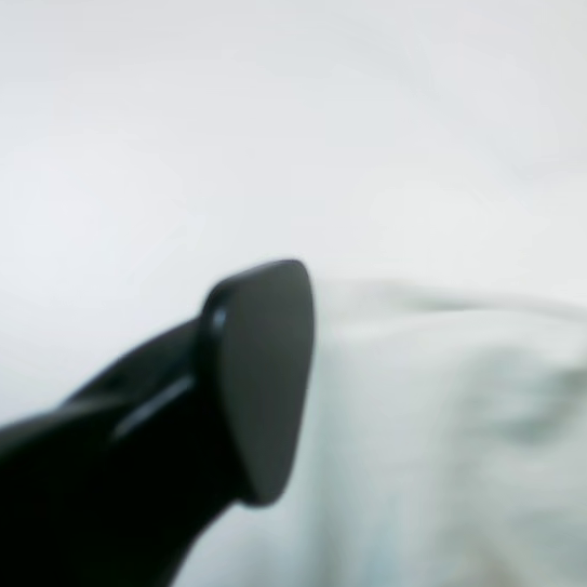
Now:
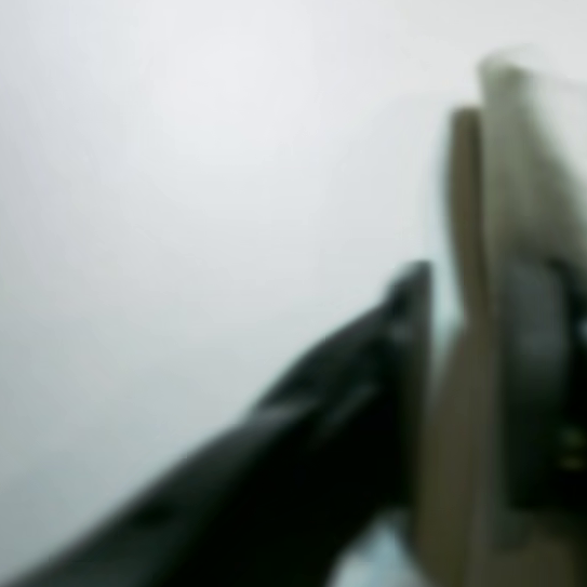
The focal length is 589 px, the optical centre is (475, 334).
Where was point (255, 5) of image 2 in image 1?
out of view
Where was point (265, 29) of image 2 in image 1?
out of view
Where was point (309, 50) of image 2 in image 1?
out of view
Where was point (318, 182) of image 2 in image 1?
out of view
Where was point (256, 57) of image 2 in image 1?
out of view
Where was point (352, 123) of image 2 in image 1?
out of view
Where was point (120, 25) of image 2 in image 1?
out of view
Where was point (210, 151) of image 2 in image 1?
out of view
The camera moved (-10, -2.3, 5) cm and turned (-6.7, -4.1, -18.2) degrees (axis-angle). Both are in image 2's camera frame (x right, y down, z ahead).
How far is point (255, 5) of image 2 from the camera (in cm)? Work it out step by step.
Same point in image 1: out of view, so can't triangulate
Depth by eye ≈ 10.2 cm
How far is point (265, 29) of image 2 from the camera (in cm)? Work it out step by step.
Same point in image 1: out of view, so can't triangulate
Depth by eye ≈ 10.3 cm
